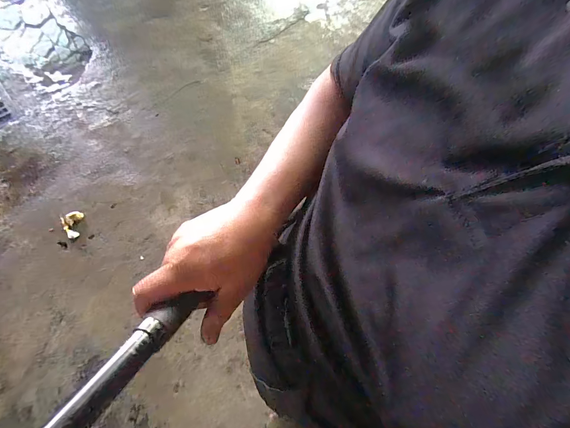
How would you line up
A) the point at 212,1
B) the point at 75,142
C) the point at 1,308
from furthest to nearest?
the point at 212,1 → the point at 75,142 → the point at 1,308

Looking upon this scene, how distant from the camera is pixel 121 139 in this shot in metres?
1.66

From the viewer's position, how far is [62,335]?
1306 millimetres

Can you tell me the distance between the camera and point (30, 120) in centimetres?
169.3

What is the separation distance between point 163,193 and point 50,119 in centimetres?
81.6

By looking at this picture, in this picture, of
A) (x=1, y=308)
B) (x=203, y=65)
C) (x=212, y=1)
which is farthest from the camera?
(x=212, y=1)

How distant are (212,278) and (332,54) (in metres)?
2.10

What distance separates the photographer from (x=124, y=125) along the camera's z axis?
5.540 feet

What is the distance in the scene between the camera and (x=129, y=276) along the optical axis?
4.840 ft

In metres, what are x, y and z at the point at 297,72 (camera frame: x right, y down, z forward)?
(0.074, -0.881, 1.907)

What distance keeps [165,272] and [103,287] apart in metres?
1.43

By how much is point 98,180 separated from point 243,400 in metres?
1.25

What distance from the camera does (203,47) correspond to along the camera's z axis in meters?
1.91

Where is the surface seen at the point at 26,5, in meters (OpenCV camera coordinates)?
(-1.701, -1.365, 1.983)

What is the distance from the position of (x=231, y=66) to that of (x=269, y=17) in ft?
1.61

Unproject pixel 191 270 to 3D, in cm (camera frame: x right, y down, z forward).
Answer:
(-8.0, 4.9, 26.0)

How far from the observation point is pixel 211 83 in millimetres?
1824

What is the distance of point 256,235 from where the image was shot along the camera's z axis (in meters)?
0.28

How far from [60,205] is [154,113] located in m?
0.68

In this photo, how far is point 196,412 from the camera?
1142 mm

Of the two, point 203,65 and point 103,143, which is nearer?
point 103,143

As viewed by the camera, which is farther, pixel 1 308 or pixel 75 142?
pixel 75 142

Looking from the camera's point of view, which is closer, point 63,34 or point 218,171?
point 218,171
